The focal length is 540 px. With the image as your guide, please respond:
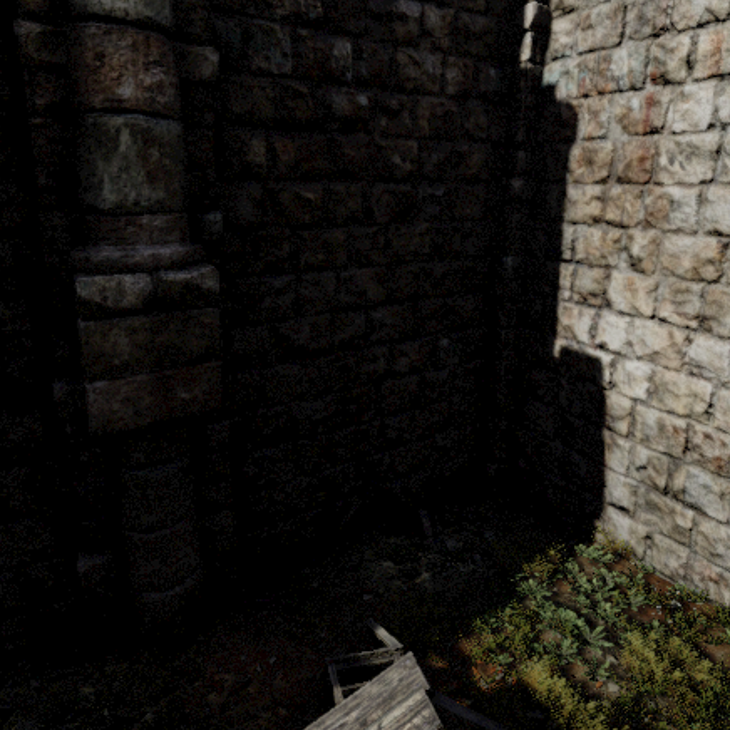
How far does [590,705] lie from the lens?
417cm

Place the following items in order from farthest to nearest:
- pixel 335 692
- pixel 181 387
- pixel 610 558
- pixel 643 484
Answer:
pixel 610 558
pixel 643 484
pixel 181 387
pixel 335 692

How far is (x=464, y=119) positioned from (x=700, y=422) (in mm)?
4329

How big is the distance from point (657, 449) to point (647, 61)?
4126 millimetres

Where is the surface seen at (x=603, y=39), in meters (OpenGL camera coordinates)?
(2.64, 3.61, -5.43)

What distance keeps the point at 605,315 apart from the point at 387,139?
3191 mm

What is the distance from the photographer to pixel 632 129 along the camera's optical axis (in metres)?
5.29

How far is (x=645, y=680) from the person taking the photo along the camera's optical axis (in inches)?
173

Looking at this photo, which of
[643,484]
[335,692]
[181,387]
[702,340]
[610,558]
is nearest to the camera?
[335,692]

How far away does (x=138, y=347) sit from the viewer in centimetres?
440

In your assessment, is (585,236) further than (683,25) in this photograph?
Yes

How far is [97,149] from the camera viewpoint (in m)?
4.14

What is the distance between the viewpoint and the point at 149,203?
4.32 metres

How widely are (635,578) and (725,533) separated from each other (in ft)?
3.95

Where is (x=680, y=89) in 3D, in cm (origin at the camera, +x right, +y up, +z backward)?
(311, 272, -479)

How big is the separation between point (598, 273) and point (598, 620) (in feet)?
12.2

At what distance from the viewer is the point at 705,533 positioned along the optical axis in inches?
209

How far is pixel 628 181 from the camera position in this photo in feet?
17.8

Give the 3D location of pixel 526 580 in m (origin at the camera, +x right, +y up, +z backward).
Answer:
(1.85, -2.41, -6.02)

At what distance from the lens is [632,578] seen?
585cm

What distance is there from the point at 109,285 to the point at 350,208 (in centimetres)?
263

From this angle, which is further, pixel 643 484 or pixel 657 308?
pixel 643 484

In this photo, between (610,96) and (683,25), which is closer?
(683,25)
